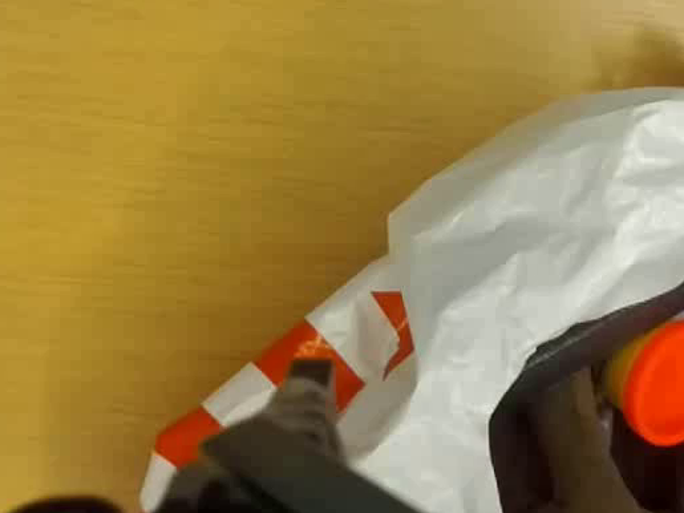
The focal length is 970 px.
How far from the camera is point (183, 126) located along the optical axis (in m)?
0.385

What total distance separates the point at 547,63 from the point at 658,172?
0.380 feet

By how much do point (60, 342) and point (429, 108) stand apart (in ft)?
0.576

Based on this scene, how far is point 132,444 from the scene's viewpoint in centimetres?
41.4

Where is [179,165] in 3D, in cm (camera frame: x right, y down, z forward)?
(-6.3, -3.6, 38.8)

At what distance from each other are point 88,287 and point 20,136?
64mm

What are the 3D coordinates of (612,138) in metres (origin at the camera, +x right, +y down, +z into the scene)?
(0.081, -0.035, 0.285)

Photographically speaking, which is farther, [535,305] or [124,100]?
[124,100]

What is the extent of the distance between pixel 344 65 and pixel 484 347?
14.5cm

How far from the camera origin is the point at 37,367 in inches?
15.83

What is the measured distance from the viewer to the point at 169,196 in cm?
39.1

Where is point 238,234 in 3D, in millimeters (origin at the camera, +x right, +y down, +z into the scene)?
(-41, -9, 397)

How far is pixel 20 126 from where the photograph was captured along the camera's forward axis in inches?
14.95

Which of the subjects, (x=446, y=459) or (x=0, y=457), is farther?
(x=0, y=457)

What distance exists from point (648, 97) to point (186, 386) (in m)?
0.222

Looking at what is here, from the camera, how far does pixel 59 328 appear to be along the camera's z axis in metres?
0.399

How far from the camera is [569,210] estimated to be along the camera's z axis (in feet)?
0.952

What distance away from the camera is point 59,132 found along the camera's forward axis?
38.1 cm

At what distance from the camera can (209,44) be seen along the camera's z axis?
37.8cm

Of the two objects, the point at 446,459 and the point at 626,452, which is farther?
the point at 626,452

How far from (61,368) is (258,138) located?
0.123 m
